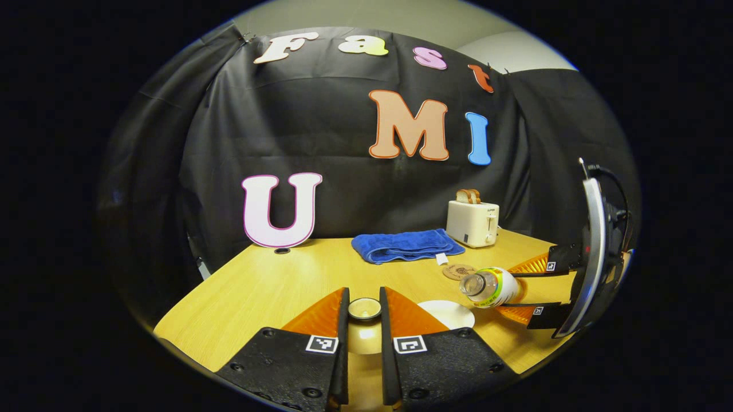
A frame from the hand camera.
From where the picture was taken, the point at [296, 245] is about 56.6 centimeters away.
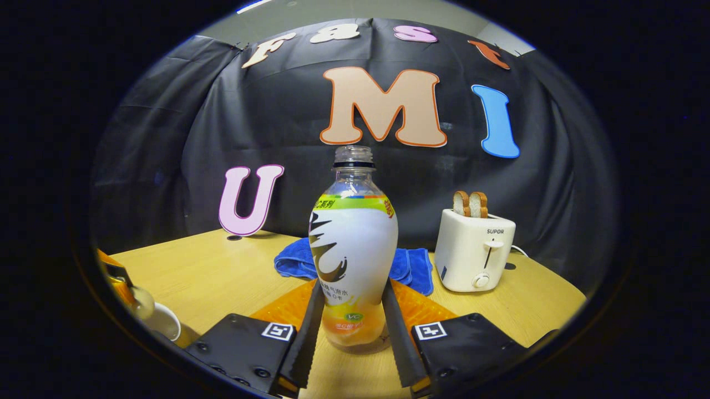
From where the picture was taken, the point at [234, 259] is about 38.2 centimeters away.
